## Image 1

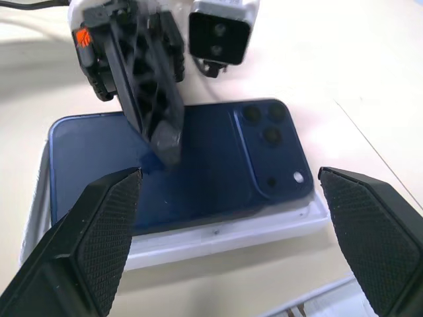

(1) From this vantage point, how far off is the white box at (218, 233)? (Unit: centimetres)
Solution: About 16.2 cm.
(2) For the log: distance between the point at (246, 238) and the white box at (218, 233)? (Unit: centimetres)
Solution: About 1.8 cm.
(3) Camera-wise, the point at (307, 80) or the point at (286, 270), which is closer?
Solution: The point at (286, 270).
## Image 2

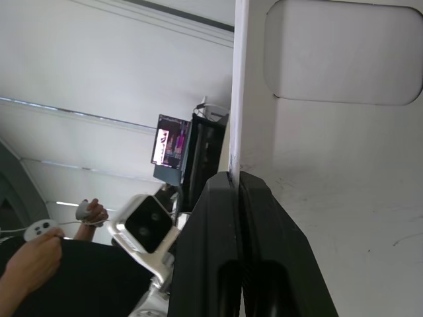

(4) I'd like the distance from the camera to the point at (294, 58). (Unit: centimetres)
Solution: About 11.4 cm.
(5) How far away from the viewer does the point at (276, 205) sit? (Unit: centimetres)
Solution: About 7.3 cm.
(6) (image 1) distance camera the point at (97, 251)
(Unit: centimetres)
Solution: About 6.4 cm.
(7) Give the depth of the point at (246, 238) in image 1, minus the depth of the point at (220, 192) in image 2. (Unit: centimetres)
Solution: 8.6 cm.
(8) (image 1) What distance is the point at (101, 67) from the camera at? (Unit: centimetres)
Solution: About 13.0 cm.
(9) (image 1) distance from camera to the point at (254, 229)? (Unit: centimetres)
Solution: About 16.7 cm.
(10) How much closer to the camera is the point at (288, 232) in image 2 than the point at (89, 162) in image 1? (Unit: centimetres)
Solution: 8.0 cm.
